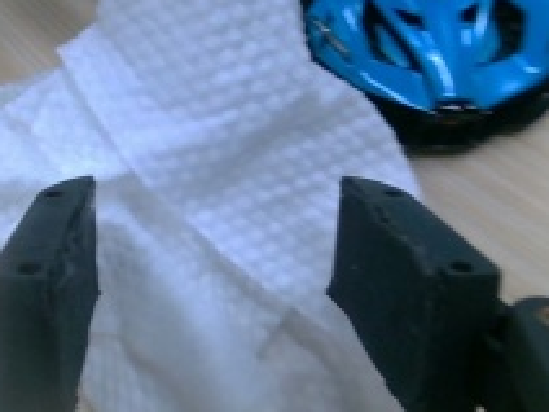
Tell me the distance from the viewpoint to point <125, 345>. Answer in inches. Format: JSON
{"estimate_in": 4.1}
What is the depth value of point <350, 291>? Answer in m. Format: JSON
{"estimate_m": 0.091}
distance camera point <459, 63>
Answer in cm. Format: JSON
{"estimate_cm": 13.8}
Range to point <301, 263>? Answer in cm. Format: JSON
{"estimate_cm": 10.6}
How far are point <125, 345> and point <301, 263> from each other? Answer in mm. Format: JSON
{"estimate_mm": 36}
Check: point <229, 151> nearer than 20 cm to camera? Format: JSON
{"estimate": true}
